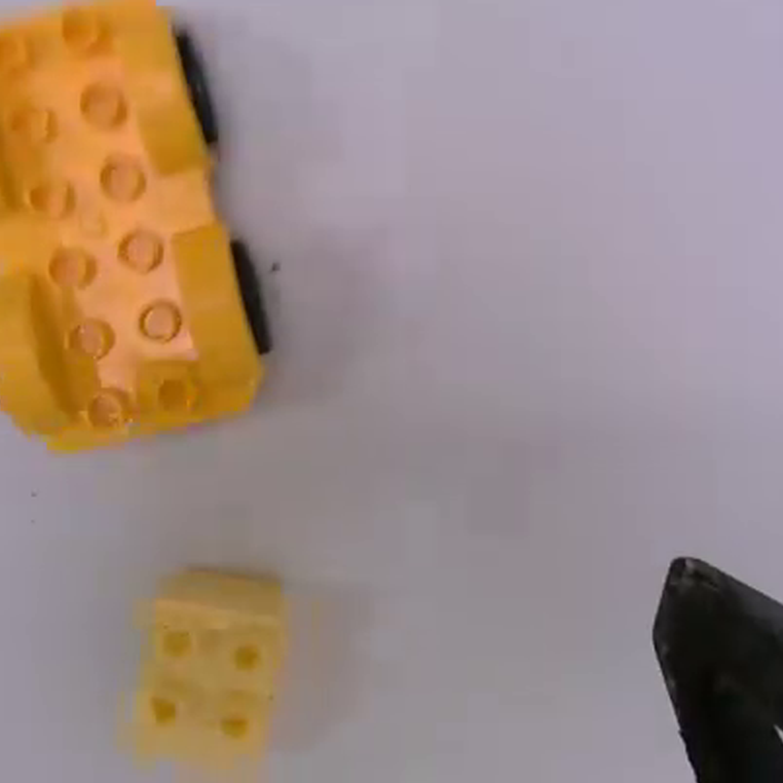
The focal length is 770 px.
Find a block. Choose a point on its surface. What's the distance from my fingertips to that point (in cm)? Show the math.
Where the fingertips would meet: at (288, 606), depth ~ 9.5 cm
Block: at (61, 127), depth ~ 16.0 cm
Ahead = object depth - fingertip depth = 16.0 - 9.5 = 6.5 cm
Right of the fingertips ~ -4.7 cm
Down from the fingertips ~ -7.6 cm
Total distance = sqrt(ahead**2 + right**2 + down**2) = sqrt(6.5**2 + (-4.7)**2 + (-7.6)**2) = 11.0 cm
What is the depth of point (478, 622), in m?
0.19
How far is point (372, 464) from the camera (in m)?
0.18
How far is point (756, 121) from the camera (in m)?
0.18
